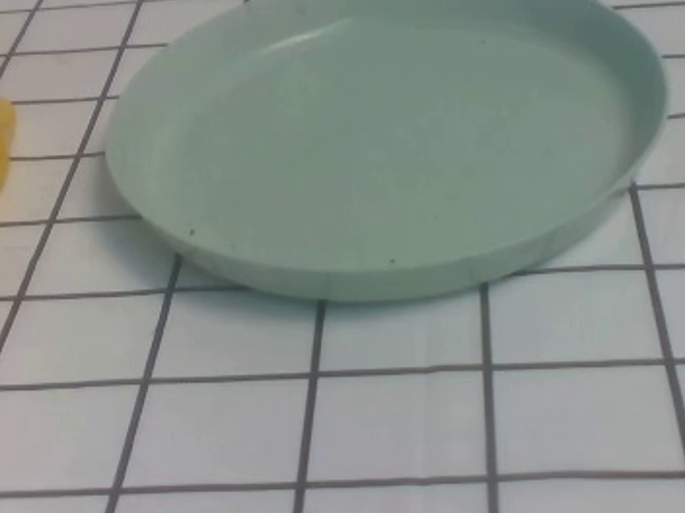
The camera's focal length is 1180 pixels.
Along the camera's viewing axis, the point at x=238, y=226 is 39.1 centimetres out.
Along the camera's viewing axis, the green plate seen at x=386, y=142 is 42.2 centimetres out.
Along the camera's viewing axis, the point at x=629, y=68 is 42.7 centimetres out.
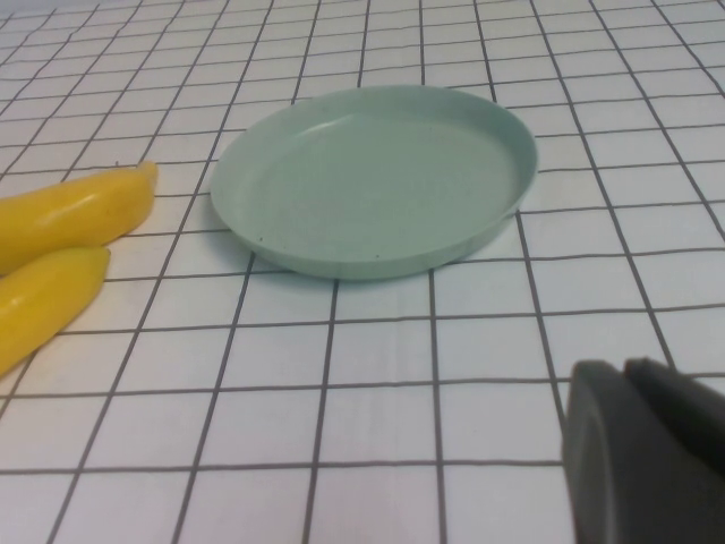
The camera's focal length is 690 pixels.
Along the camera's viewing axis, the green plate seen at x=375, y=183 is 42.3 centimetres out.
Along the camera's viewing axis, the point at x=315, y=365 is 31.6 centimetres out.
Along the camera's viewing axis, the point at x=222, y=442 is 28.8 centimetres out.
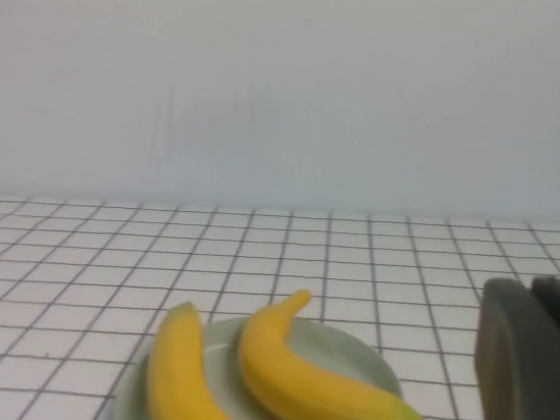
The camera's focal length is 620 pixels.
Along the camera's viewing axis, the pale wall seen at x=296, y=75 is 76.8 centimetres out.
Along the camera's viewing axis, the point at x=475, y=274 is 67.6 centimetres out.
Along the camera's viewing axis, the point at x=544, y=268 is 69.5 centimetres out.
